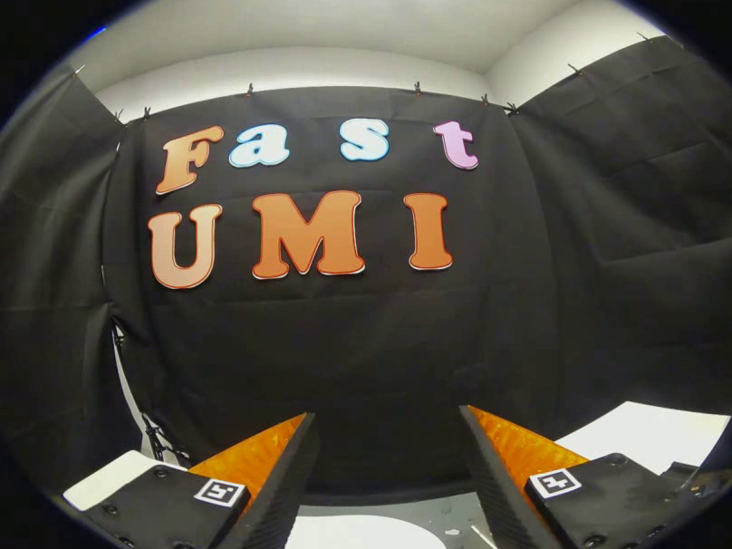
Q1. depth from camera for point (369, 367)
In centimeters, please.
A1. 99.3 cm.

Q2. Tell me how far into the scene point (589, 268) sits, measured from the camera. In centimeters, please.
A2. 96.2 cm.

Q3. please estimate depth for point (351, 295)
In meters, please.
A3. 1.017 m.

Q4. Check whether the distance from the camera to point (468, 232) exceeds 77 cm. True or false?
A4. True.

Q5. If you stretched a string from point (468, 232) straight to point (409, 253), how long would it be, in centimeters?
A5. 26.6 cm.

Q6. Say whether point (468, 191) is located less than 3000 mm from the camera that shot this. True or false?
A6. True.

